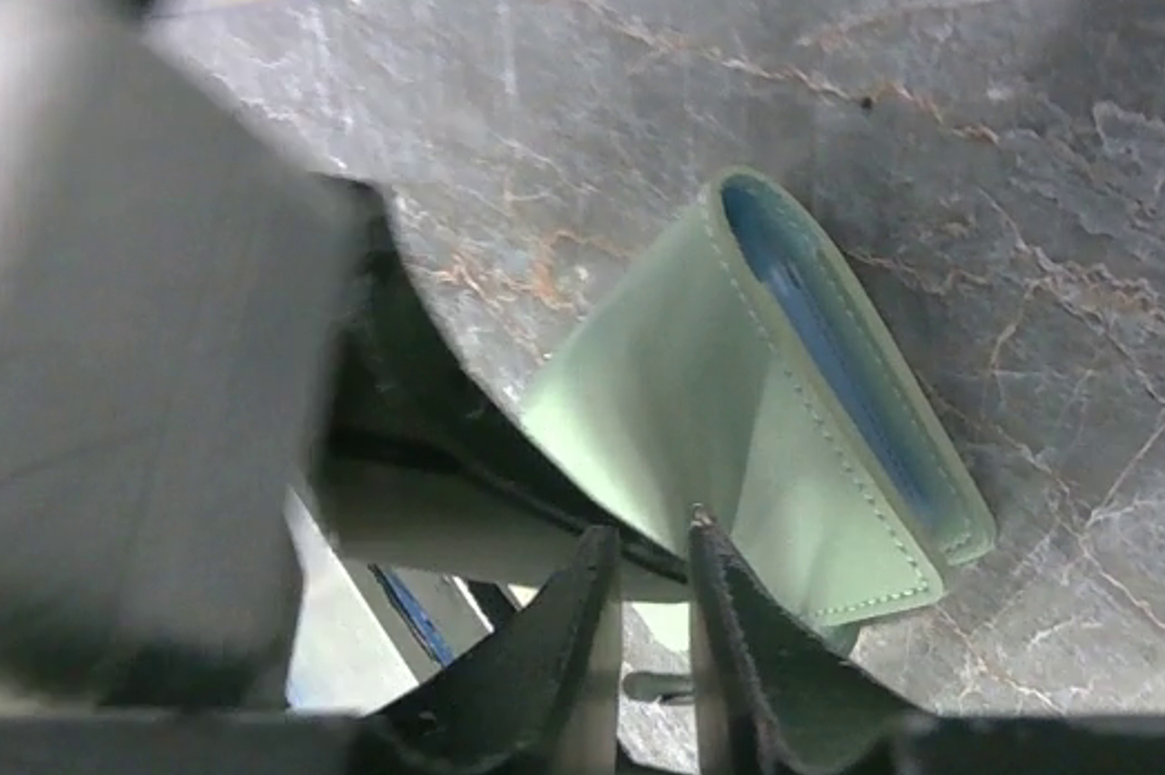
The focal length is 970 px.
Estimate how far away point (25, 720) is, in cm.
3.5
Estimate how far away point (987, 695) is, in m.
0.174
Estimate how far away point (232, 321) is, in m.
0.063
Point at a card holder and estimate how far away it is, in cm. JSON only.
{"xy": [729, 401], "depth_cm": 17.2}
